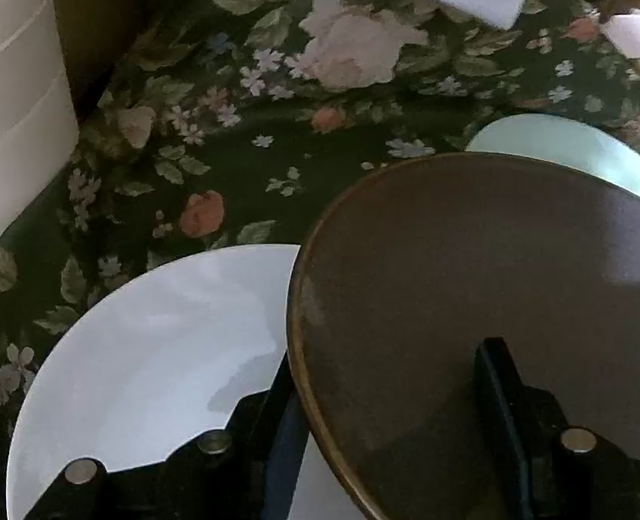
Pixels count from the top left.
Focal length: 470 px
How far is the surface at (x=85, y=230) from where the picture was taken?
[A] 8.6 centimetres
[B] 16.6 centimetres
B
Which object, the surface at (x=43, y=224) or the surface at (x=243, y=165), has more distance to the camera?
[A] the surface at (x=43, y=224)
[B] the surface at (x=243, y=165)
B
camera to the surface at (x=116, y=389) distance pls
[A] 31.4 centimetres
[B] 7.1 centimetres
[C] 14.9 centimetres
C
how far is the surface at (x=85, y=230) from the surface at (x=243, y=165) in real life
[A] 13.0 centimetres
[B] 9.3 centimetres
B
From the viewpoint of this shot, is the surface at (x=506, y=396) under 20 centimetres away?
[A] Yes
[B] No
A
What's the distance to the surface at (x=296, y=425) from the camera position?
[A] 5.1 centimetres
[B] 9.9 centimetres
B
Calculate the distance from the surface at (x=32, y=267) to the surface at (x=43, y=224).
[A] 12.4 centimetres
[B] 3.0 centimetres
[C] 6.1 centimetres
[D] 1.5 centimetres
D
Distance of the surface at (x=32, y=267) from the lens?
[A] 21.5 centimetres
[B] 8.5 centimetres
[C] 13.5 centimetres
C
